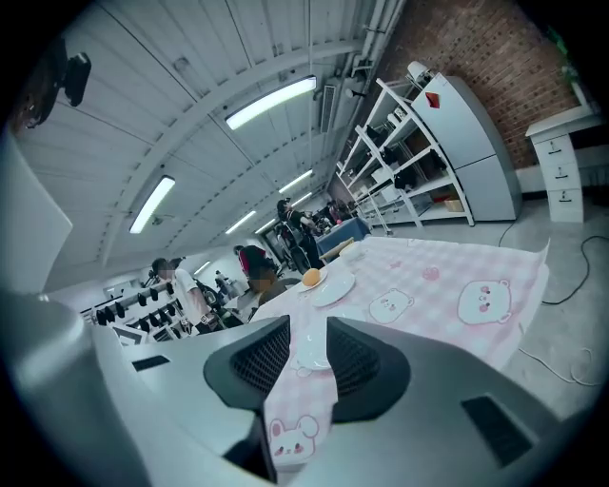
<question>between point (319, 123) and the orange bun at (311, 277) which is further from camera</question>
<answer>Point (319, 123) lies farther out.</answer>
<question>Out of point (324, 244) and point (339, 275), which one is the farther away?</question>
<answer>It would be point (324, 244).</answer>
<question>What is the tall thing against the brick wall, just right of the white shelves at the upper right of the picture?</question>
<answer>A tall, pale fridge-like cabinet</answer>
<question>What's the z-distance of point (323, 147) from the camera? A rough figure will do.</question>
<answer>I'd say 386 centimeters.</answer>
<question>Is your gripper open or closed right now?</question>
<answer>Your gripper is open, with a gap between its two black fingers.</answer>
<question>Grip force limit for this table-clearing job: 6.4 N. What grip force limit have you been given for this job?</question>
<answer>The grip force limit is 6.4 N.</answer>
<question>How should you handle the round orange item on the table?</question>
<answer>Grip it gently around its sides and lift slowly so that you don't squash it or let it roll away.</answer>
